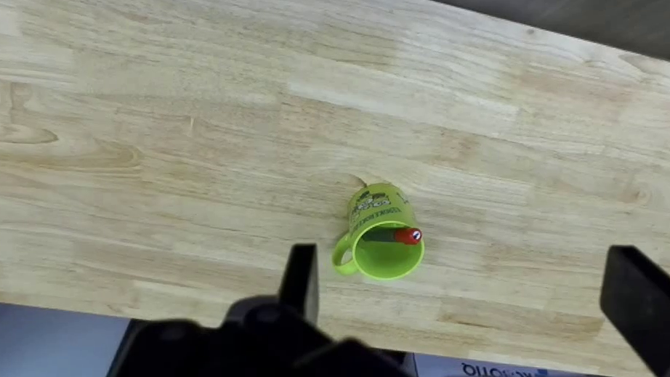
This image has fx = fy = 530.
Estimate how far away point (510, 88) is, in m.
0.64
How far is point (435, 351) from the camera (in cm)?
84.9
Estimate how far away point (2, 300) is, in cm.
74.2
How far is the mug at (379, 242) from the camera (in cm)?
67.5
